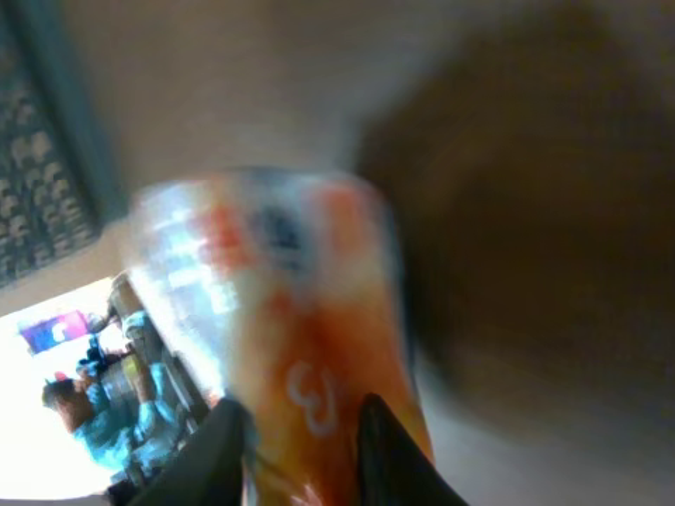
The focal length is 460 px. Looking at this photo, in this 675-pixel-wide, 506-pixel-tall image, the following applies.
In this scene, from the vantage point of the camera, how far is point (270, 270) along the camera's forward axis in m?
0.083

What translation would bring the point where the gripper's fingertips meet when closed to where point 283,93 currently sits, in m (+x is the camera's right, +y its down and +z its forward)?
(-0.006, -0.076, 0.024)

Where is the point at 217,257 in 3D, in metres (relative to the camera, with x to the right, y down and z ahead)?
(-0.023, 0.001, 0.084)

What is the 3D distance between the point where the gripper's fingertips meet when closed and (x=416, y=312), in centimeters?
3.6

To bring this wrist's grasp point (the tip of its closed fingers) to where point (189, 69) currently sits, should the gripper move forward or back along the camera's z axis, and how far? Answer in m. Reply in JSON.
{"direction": "forward", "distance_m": 0.074}

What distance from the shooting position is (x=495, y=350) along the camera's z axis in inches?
3.57

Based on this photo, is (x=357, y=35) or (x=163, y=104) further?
(x=163, y=104)

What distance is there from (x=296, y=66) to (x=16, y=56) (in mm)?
375

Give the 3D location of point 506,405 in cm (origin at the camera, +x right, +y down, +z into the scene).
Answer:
(3.4, 3.0, 9.4)

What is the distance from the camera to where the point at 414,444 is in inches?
2.84

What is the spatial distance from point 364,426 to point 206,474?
29 mm

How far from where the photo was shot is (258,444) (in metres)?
0.077

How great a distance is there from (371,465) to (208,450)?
25mm

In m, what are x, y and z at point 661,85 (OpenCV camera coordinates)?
(0.035, -0.018, 0.052)

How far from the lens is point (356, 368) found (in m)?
0.085

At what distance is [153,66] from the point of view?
8.01 inches

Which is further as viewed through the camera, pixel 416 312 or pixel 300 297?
pixel 416 312

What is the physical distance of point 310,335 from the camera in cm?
8.2

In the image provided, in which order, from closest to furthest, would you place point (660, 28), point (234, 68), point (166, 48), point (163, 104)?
point (660, 28)
point (234, 68)
point (166, 48)
point (163, 104)

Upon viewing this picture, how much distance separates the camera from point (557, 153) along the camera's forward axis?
0.214 ft

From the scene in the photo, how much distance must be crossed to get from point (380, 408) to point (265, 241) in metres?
0.038

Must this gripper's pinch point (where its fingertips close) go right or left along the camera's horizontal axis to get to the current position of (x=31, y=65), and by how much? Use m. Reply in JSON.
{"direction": "left", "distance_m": 0.252}

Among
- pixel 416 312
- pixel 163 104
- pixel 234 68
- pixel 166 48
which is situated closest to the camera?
pixel 416 312

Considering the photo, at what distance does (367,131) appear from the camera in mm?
97

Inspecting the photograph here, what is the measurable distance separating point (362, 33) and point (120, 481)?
52.2cm

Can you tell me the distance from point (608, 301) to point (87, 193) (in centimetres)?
45.7
